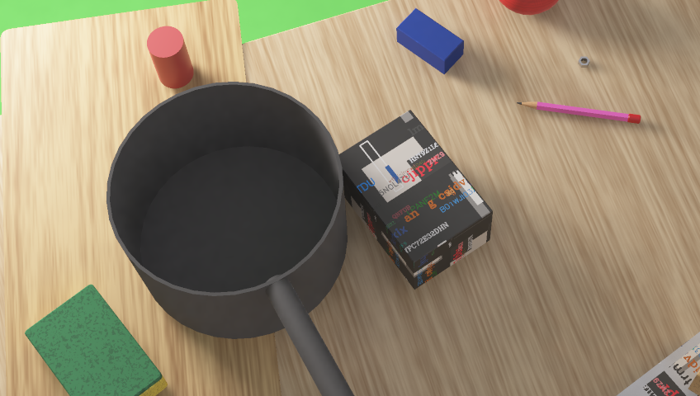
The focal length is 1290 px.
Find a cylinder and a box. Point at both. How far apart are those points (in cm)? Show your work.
Cylinder: at (170, 57), depth ≈ 120.9 cm
Box: at (414, 199), depth ≈ 112.4 cm
Offset in the image plane ≈ 26.1 cm
Depth offset = 120.9 - 112.4 = 8.5 cm
Distance = √(offset in the image plane² + depth offset²) = √(26.1² + 8.5²) = 27.4 cm
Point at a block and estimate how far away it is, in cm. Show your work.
Position in the image: (430, 40)
Edges: (402, 21), (457, 59)
Apparent size = √((457 - 402)² + (59 - 21)²) = 67 px
Real size ≈ 6.5 cm
Distance from the camera = focal length · real size / apparent size = 1290 · 6.5 / 67 = 125.1 cm
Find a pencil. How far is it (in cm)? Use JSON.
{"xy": [584, 111], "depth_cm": 121.6}
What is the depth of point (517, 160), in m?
1.21
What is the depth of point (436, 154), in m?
1.14
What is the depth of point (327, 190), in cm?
119.9
